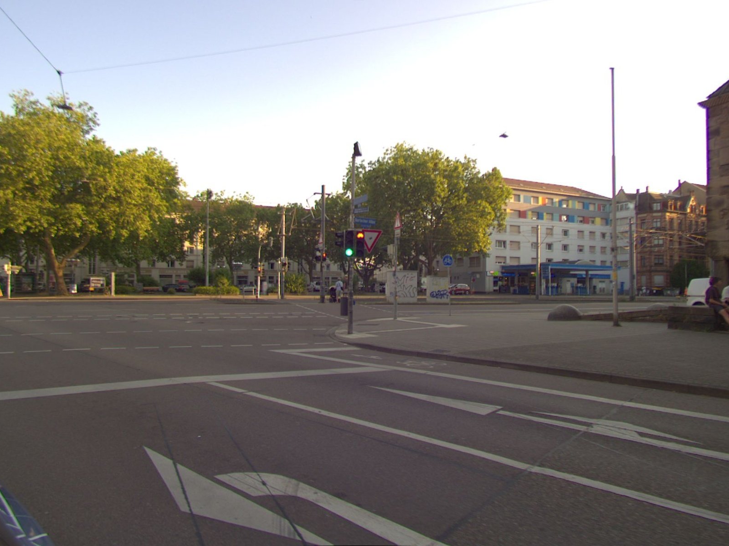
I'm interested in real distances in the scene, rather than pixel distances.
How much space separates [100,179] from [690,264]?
90.5 m

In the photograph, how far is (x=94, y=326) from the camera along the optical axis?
51.6 feet

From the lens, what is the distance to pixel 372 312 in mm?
24492

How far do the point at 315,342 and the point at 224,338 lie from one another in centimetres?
261

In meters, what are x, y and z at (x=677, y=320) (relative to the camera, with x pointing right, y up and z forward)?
(8.84, -1.31, 12.90)

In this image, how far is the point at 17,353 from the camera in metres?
9.59

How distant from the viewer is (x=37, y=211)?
4179 cm

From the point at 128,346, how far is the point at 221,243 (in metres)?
66.5

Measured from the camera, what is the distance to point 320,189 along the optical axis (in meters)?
29.6

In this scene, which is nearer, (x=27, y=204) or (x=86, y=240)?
(x=27, y=204)

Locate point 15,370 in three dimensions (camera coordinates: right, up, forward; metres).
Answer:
(-5.87, -1.59, 7.62)

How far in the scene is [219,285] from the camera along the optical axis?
52.5 m

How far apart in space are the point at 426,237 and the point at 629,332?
175 feet

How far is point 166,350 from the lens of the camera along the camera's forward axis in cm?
1037

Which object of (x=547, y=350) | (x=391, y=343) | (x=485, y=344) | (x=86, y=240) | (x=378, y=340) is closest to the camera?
(x=547, y=350)

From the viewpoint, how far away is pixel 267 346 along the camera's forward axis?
11456 millimetres

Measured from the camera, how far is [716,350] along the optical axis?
9.18m

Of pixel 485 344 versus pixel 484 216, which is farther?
pixel 484 216

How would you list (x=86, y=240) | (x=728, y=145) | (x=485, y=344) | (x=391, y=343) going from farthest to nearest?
(x=86, y=240)
(x=728, y=145)
(x=391, y=343)
(x=485, y=344)

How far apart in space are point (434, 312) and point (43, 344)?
18.8 meters

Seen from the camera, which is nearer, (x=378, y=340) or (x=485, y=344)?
(x=485, y=344)

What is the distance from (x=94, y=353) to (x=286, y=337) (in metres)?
5.25

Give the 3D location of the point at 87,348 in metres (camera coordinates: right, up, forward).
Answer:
(-6.31, -1.67, 10.34)
